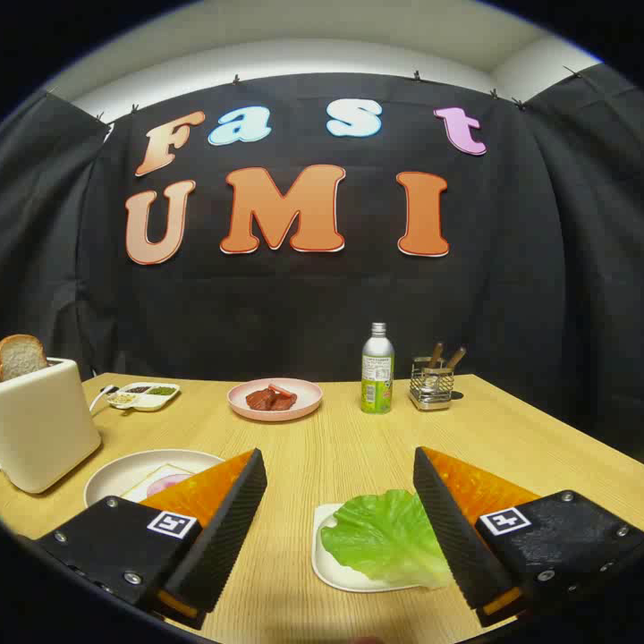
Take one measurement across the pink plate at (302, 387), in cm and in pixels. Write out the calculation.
Actual size: about 20.5 cm
Opposite edges: (229, 403), (322, 395)
Size in the image = sqrt((322 - 229)^2 + (403 - 395)^2) = 93 px
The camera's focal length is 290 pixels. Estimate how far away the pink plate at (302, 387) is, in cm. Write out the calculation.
Depth = focal length * actual size / size in the image = 290 * 20.5 / 93 = 63.9 cm
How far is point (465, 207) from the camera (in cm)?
77.9
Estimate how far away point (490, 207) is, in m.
0.771
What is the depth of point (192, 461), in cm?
31.6
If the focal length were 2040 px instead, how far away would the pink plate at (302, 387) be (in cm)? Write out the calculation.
Depth = focal length * actual size / size in the image = 2040 * 20.5 / 93 = 449.7 cm
